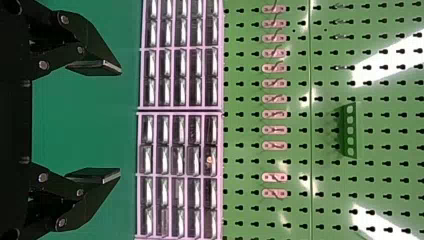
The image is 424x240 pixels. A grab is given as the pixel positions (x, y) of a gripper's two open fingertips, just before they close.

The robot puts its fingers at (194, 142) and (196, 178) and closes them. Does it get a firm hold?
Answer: Yes

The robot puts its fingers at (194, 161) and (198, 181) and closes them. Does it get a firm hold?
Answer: No

